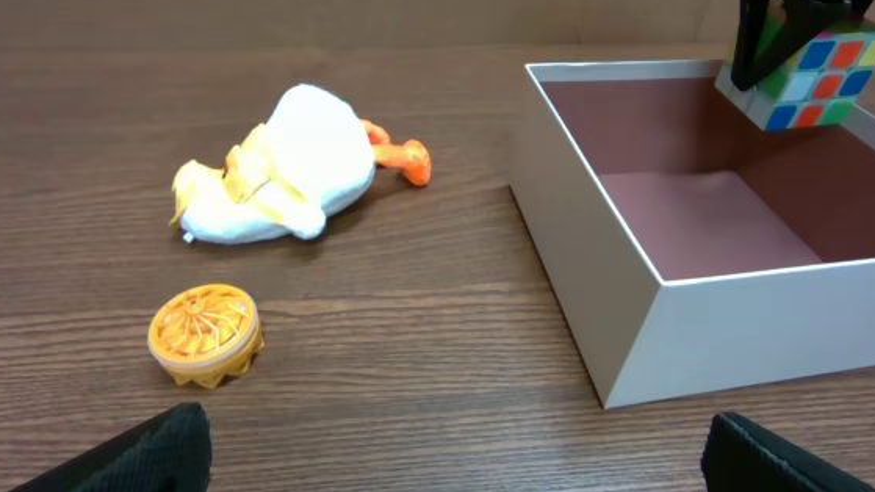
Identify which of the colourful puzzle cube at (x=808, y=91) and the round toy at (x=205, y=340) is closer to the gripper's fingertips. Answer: the round toy
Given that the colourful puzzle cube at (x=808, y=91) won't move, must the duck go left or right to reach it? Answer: right
